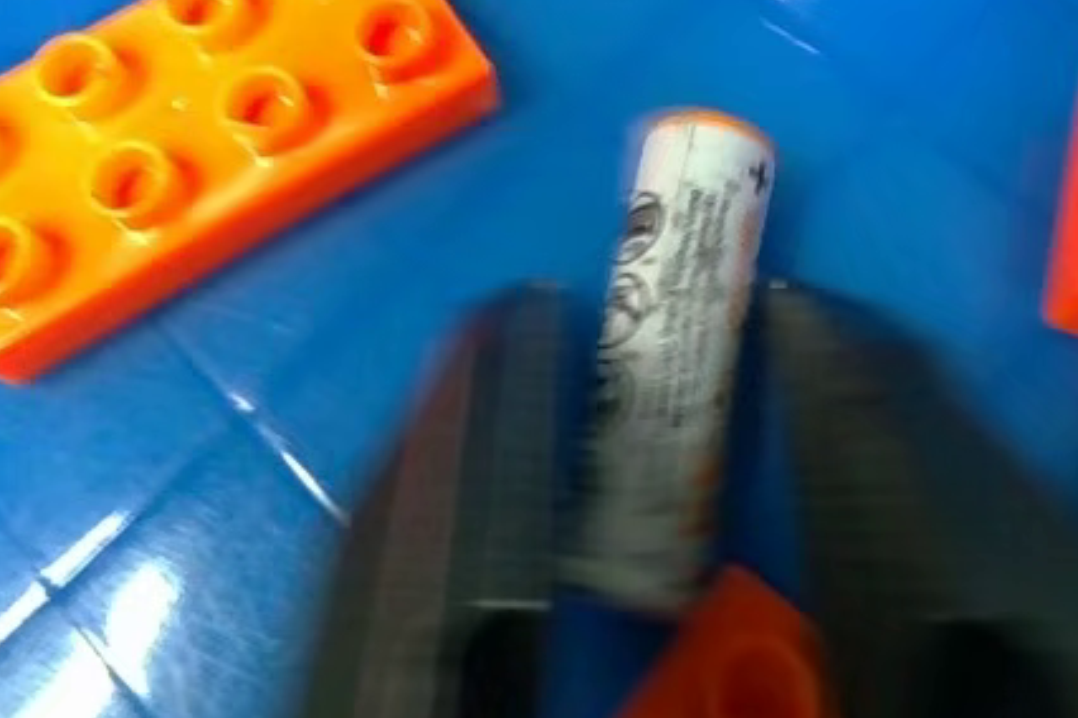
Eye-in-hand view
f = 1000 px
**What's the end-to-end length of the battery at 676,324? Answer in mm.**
49

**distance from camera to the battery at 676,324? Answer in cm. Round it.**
10

